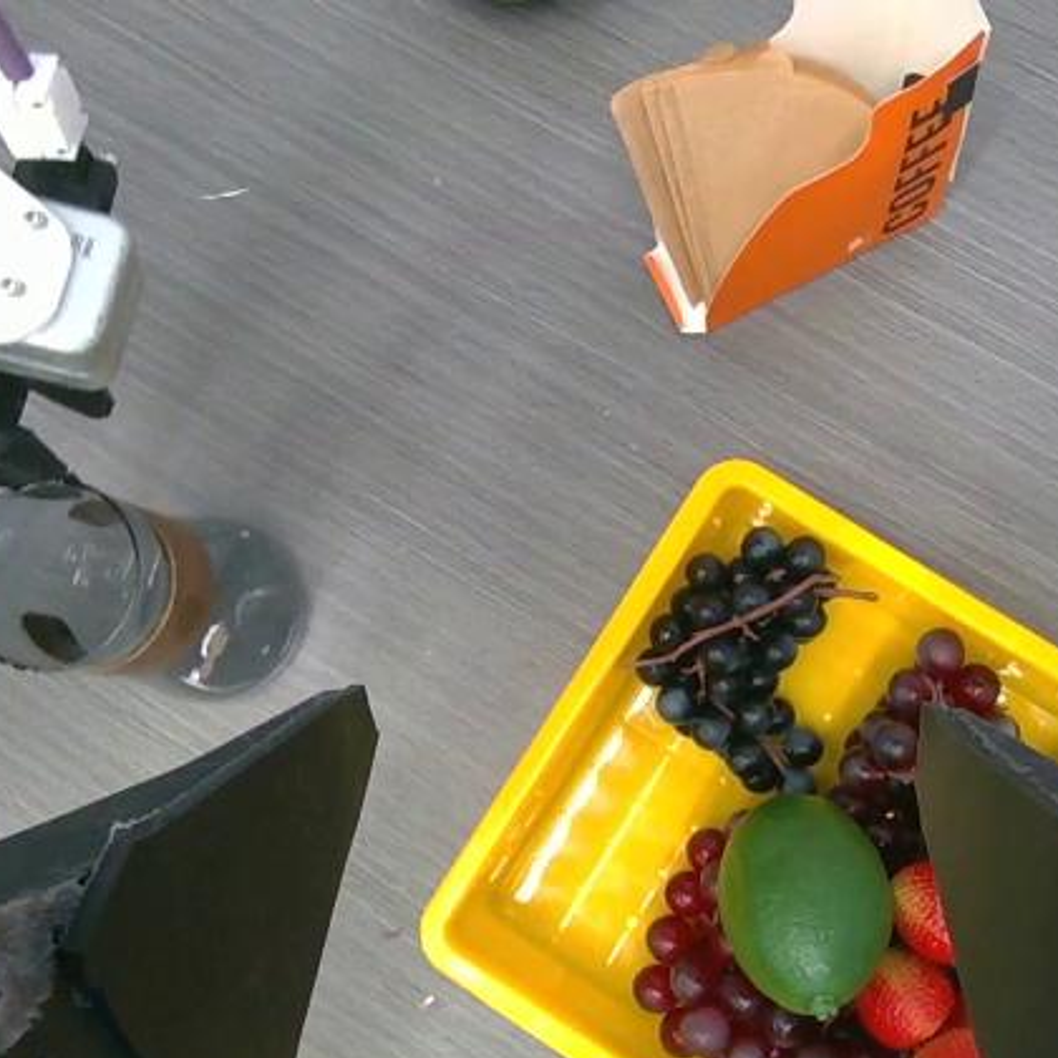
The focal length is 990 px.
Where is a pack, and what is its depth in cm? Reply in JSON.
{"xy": [855, 190], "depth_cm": 41.8}
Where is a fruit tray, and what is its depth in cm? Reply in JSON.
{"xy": [578, 845], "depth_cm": 46.1}
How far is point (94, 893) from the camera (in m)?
0.078
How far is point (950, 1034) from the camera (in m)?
0.360
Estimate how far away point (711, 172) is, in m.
0.433
